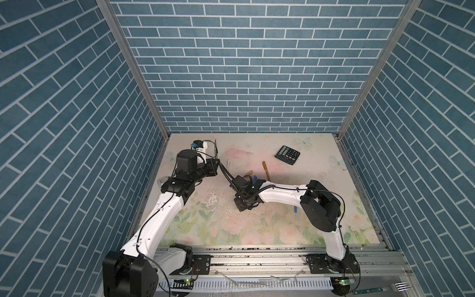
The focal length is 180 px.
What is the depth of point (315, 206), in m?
0.507
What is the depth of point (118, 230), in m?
0.800
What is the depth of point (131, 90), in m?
0.906
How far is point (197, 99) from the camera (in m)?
1.063
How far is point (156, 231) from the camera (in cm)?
44.7
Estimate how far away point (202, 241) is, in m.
0.817
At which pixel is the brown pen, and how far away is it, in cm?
(264, 165), 107.2 cm
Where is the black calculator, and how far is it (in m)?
(289, 155), 1.102 m
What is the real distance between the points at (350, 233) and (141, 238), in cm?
85.3
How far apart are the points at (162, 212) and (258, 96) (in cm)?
79.1
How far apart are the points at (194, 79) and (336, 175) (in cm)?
95.2
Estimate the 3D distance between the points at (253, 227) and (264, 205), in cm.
12.1
